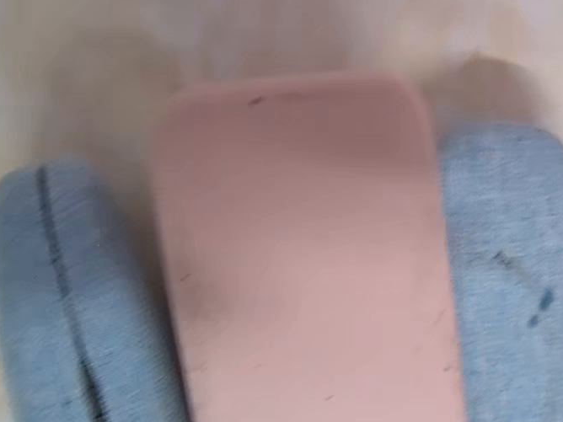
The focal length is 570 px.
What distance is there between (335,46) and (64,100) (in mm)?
82

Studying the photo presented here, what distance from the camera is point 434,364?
0.462 feet

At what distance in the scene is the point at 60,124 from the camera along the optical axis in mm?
195

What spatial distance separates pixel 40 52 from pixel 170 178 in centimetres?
8.0

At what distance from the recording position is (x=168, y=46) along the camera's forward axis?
193 millimetres

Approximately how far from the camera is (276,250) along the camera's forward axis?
13.7cm

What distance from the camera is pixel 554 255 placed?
0.164 m

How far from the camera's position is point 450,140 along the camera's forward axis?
0.565 ft

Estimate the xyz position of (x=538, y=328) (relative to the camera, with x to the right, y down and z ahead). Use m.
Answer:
(0.081, 0.035, 0.165)

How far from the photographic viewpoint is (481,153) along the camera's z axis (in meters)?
0.166

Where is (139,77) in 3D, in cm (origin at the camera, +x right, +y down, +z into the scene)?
(-3.9, -3.8, 19.4)

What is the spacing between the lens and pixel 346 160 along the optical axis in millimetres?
136

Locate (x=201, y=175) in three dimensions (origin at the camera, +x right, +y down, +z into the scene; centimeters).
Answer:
(-1.6, -0.7, 13.6)

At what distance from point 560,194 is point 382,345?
77 mm

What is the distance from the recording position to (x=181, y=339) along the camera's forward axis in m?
0.138

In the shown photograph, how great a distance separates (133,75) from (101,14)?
0.018 meters

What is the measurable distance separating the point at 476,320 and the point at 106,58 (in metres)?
0.135

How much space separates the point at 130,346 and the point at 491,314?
10.1cm
